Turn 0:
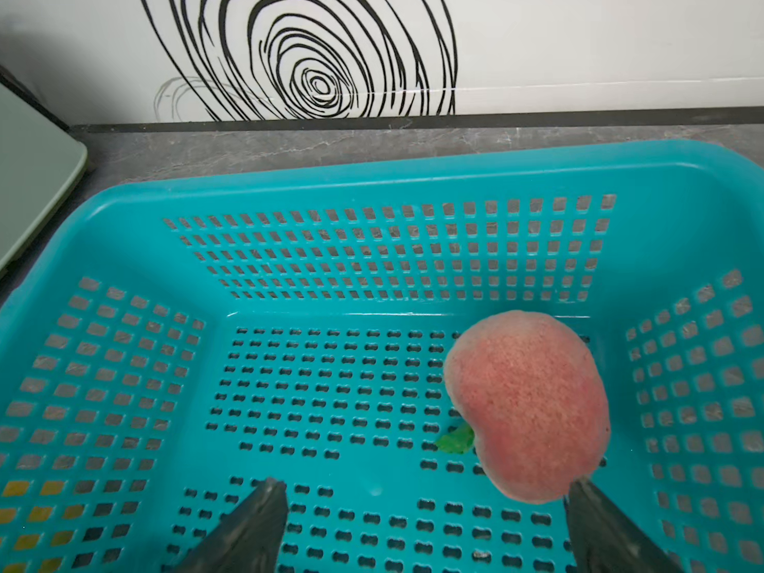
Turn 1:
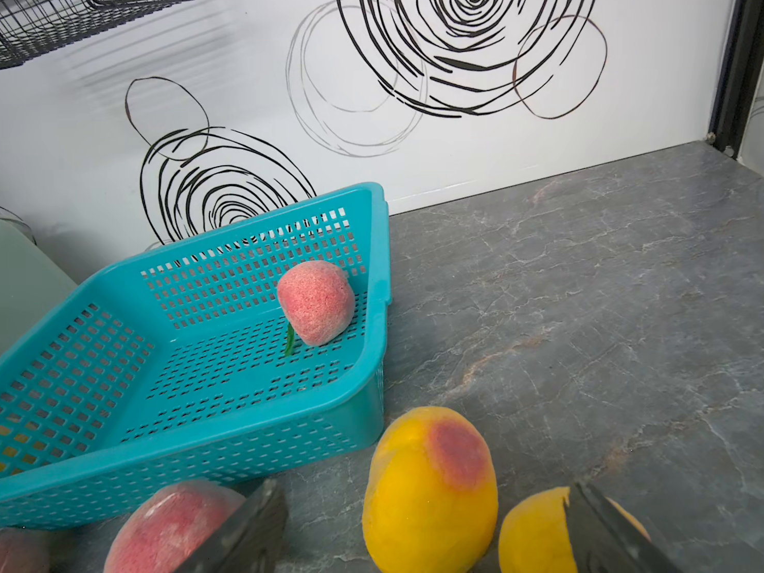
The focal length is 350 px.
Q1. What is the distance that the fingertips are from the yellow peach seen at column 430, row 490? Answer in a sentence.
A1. It's 3.3 inches.

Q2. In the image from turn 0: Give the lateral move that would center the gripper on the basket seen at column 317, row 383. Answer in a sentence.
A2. My estimate is 3.0 inches to the left.

